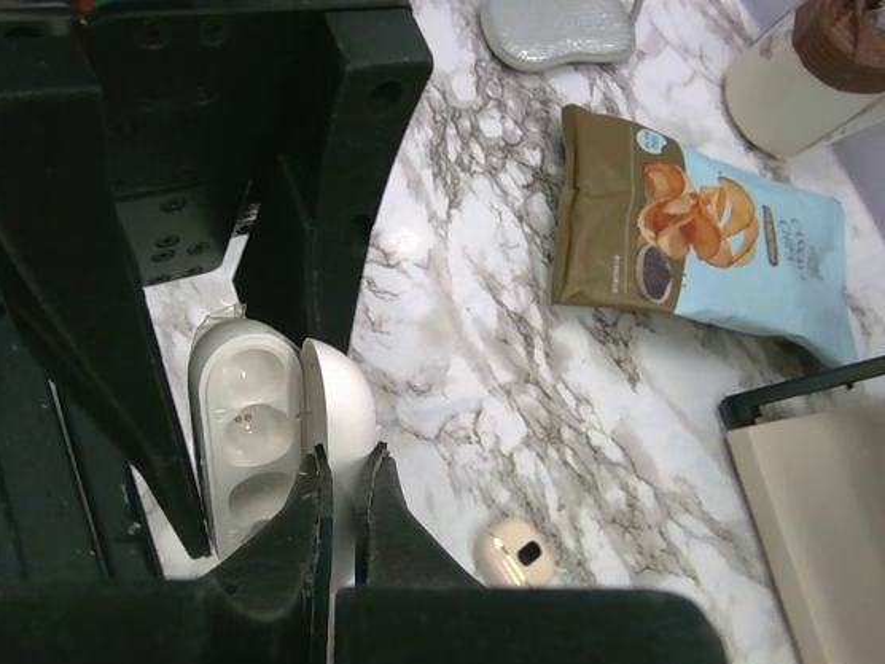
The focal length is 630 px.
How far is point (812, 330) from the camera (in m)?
0.49
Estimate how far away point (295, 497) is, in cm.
11.2
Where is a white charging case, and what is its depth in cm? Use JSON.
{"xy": [268, 402], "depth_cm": 14.5}
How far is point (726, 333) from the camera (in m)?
0.53
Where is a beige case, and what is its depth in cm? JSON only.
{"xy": [812, 470], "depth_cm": 47.8}
